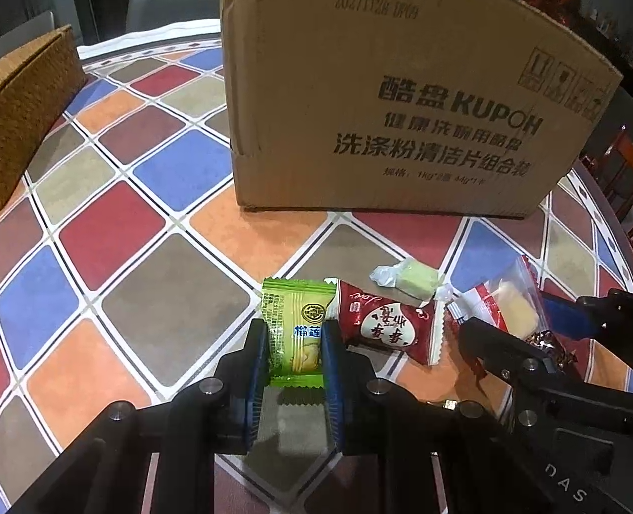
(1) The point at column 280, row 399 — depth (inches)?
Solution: 5.3
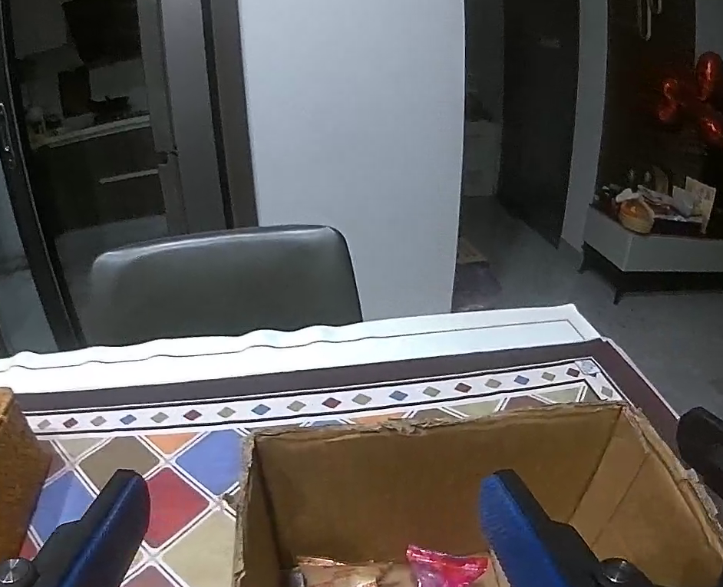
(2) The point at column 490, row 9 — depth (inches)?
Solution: 116.2
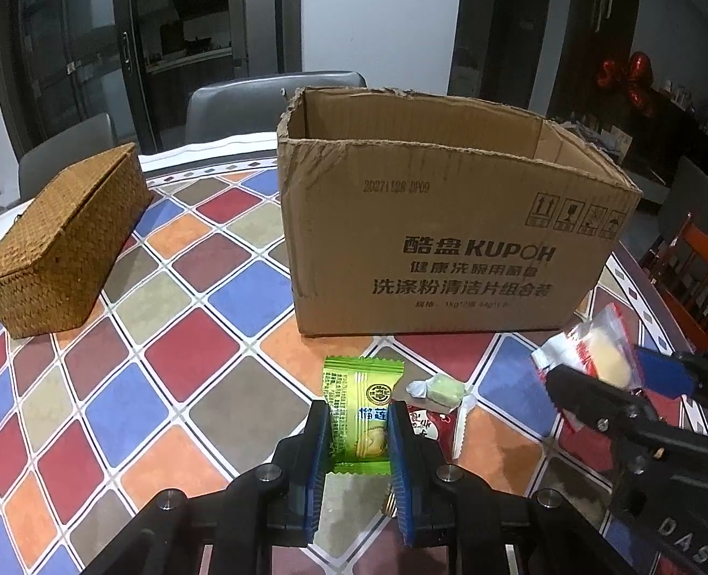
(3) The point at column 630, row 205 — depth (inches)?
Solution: 6.2
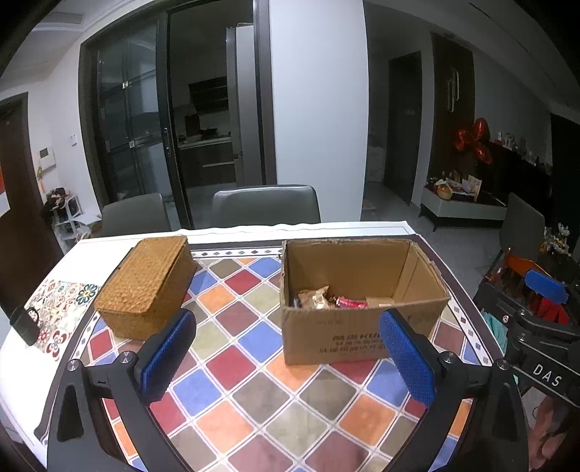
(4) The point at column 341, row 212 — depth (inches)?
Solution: 61.0
